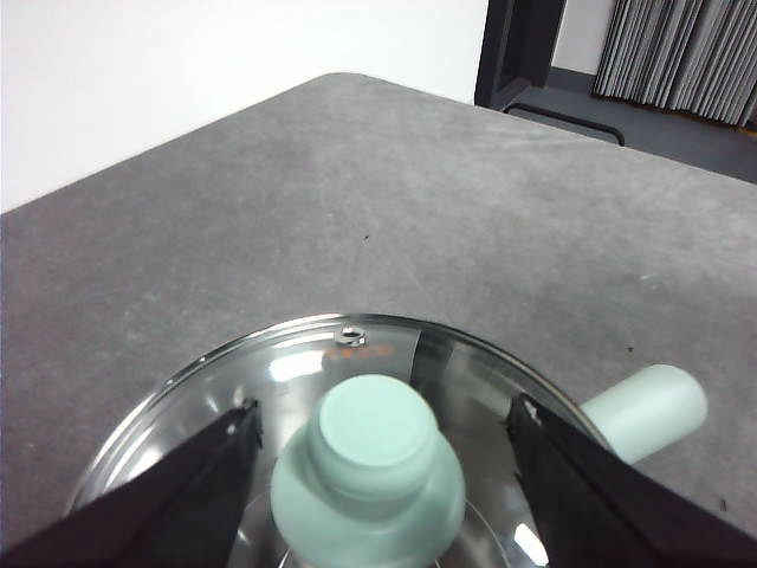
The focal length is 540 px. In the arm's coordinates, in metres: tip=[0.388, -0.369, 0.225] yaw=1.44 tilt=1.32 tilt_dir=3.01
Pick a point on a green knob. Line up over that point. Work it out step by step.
Green knob: at (369, 468)
Spot straight below the gripper: (391, 419)
Error right in the image: about -0.005 m
Error up in the image: about -0.012 m
Image right, in the arm's axes = (cos(yaw), sin(yaw)) = (cos(1.44), sin(1.44)) = (0.130, 0.991)
Image up, in the arm's axes = (-sin(yaw), cos(yaw)) = (-0.991, 0.130)
Move = error right * image right + error up * image up = -0.005 * (0.130, 0.991) + (-0.012) * (-0.991, 0.130) = (0.011, -0.007) m
Target = tip + move = (0.388, -0.369) + (0.011, -0.007) = (0.399, -0.376) m
Length of the move = sqrt(0.011^2 + (-0.007)^2) = 0.013 m
Lined up before moving (within 0.02 m)? 0.013 < 0.02, so yes
